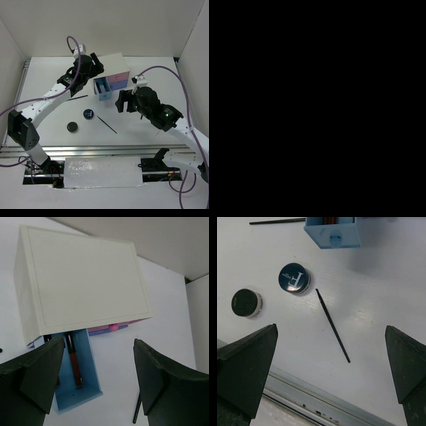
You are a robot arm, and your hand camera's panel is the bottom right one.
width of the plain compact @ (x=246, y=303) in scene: 7 cm
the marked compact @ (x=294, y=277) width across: 7 cm
